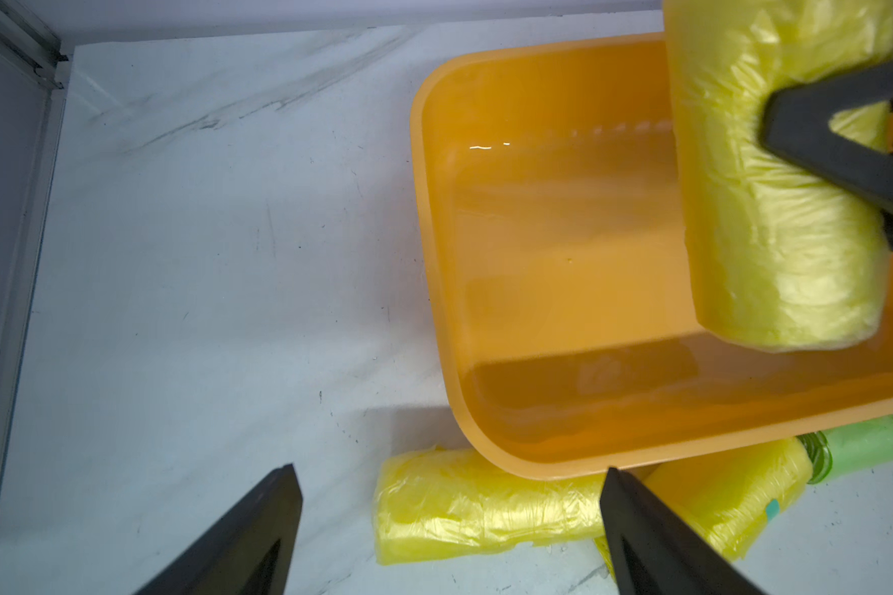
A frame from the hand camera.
gripper translation to the yellow roll seen at (786, 240):
right 11.1cm, up 5.2cm, forward 5.1cm
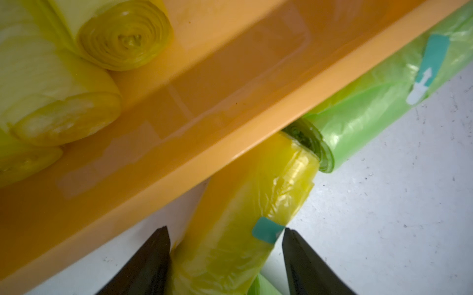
gripper translation to the yellow roll seen at (263, 185):
right 1.5cm, up 3.4cm, forward 0.2cm
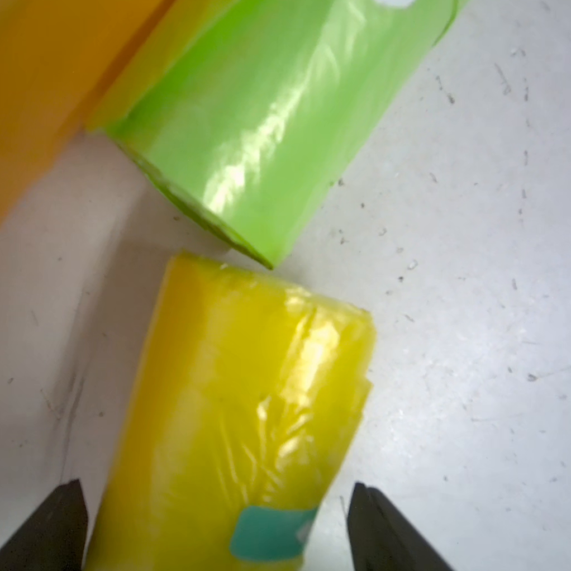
gripper translation to the green roll seen at (246, 103):
right 0.2cm, up 8.6cm, forward 1.3cm
